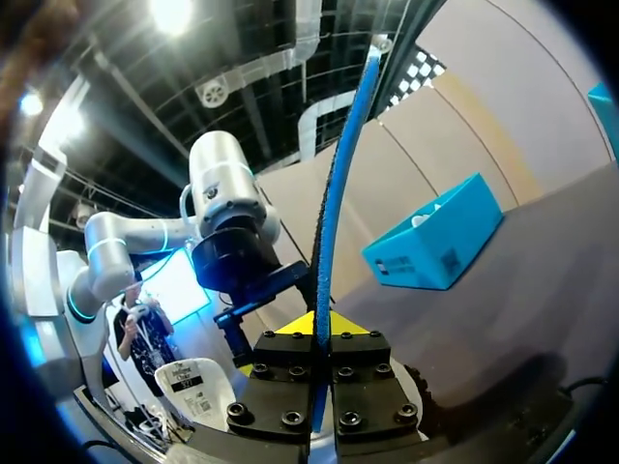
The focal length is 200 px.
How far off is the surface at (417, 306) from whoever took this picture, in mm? It's about 361 millimeters away.
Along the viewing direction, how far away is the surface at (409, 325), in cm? 31.6 centimeters.
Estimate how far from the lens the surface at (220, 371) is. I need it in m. Depth: 0.145 meters.
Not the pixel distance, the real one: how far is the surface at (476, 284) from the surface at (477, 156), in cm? About 200.1 centimeters apart.
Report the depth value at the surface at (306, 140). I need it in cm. Depth: 515.2 centimeters.
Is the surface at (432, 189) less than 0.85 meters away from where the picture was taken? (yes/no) No.
